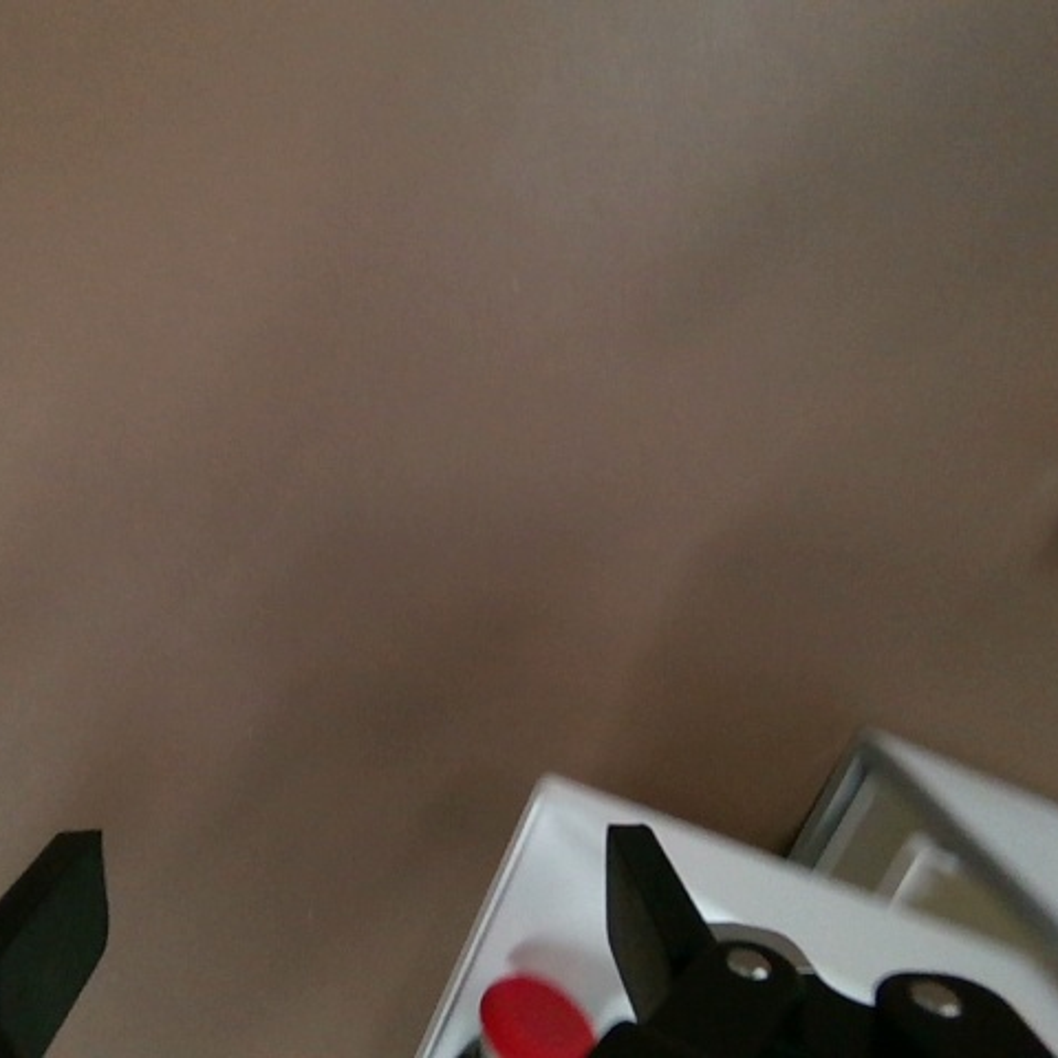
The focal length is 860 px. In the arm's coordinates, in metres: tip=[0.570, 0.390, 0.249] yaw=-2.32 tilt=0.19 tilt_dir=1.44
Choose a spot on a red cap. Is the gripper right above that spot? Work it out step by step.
Red cap: pixel (532, 1019)
Where the gripper would land: (467, 540)
Error right in the picture ≈ 0.035 m
Error up in the picture ≈ -0.086 m
Picture right, in the arm's axes = (cos(yaw), sin(yaw)) = (cos(-2.32), sin(-2.32)) = (-0.681, -0.732)
Picture up, in the arm's axes = (-sin(yaw), cos(yaw)) = (0.732, -0.681)
Move = error right · picture right + error up · picture up = 0.035 · (-0.681, -0.732) + (-0.086) · (0.732, -0.681) = (-0.087, 0.033) m
New position = tip + move = (0.570, 0.390) + (-0.087, 0.033) = (0.483, 0.423) m
Distance to move = √((-0.087)² + 0.033²) = 0.093 m
Lined up (within 0.02 m)? 0.093 ≥ 0.02, so no
